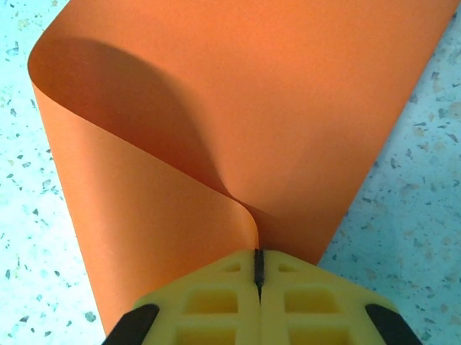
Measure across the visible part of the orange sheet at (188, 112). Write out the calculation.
Physical size ~ 11.3 cm
Opposite edges: (52, 152), (437, 40)
Size in pixels = sqrt((437 - 52)**2 + (152 - 40)**2) = 401 px
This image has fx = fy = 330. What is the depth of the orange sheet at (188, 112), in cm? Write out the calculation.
Depth = focal length * physical size / size in pixels = 330 * 11.3 / 401 = 9.3 cm
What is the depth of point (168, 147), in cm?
9.7
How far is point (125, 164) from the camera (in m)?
0.093
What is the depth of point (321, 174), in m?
0.091
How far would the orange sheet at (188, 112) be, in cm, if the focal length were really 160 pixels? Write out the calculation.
Depth = focal length * physical size / size in pixels = 160 * 11.3 / 401 = 4.5 cm
